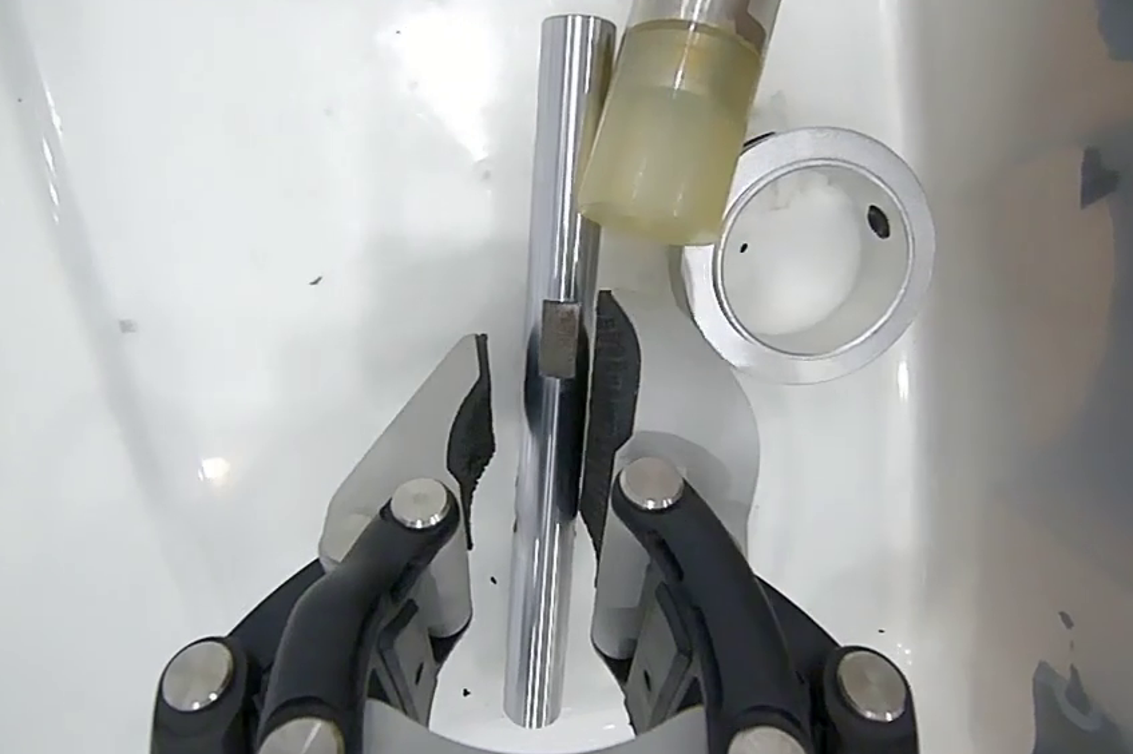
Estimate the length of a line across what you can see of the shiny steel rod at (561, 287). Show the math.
True size ≈ 15.4 cm
Edges: (532, 726), (579, 16)
Size in pixels = √((579 - 532)² + (726 - 16)²) = 712 px
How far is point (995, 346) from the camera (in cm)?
12.8
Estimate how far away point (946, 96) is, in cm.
12.6
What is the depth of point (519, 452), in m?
0.136
